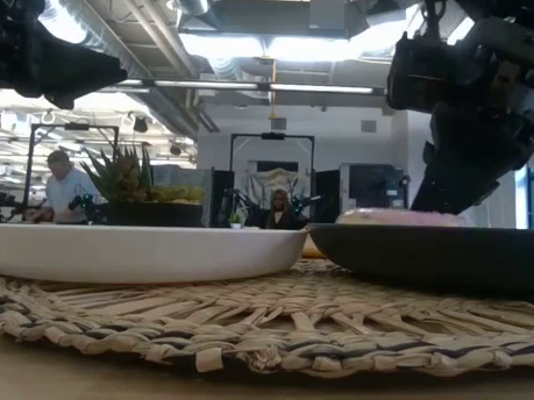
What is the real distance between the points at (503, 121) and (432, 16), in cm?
9.1
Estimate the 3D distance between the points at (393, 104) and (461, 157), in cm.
9.0
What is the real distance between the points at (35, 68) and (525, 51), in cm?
39.3
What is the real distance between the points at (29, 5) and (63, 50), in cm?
7.7
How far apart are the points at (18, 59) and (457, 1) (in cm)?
38.7
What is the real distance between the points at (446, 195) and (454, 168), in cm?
1.9
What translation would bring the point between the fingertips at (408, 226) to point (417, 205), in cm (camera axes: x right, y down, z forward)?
0.3, -1.4, -0.9
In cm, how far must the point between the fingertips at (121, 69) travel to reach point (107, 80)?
2.5
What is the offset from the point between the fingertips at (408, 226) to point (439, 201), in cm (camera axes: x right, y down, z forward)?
1.5, -1.7, -1.3
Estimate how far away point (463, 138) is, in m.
0.244
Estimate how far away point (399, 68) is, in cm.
27.0
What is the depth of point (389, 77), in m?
0.279
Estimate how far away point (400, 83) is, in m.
0.285
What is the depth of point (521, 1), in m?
0.264
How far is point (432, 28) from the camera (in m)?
0.255
